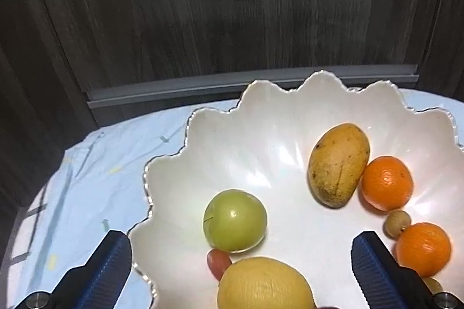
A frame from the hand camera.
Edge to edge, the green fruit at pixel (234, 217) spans 46 mm.
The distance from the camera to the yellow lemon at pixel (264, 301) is 179 mm.
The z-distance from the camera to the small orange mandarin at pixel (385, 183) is 245 mm.
